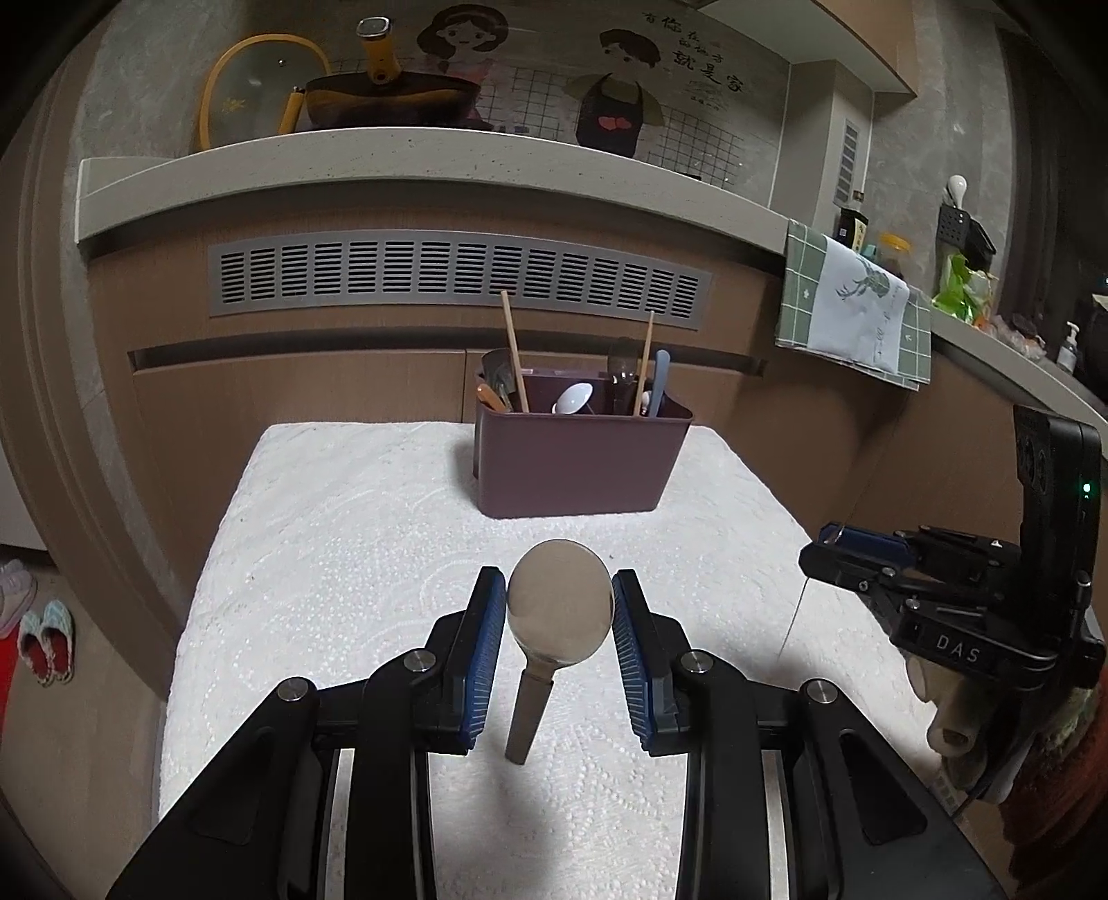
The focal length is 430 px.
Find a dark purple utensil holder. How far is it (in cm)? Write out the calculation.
Pixel: (537, 464)
Opposite edges: (474, 443), (682, 443)
Apparent span = 682 - 474 = 208 px
Actual span ~ 18.3 cm
Depth = focal length * actual span / apparent span = 430 * 18.3 / 208 = 37.8 cm
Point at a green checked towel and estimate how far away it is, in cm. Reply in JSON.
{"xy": [844, 311], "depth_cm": 52.4}
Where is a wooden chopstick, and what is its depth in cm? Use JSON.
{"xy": [513, 345], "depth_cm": 36.8}
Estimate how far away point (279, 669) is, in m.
0.207
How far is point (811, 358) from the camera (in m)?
0.603
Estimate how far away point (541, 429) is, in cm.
32.6
